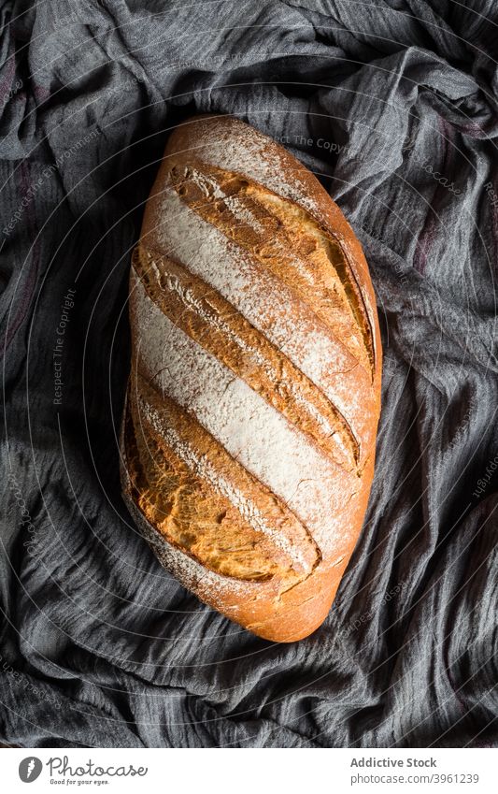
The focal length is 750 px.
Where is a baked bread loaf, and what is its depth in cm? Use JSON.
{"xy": [249, 378], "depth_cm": 38.2}
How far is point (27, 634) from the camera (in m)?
0.448
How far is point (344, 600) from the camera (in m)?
0.463
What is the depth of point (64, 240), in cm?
44.9
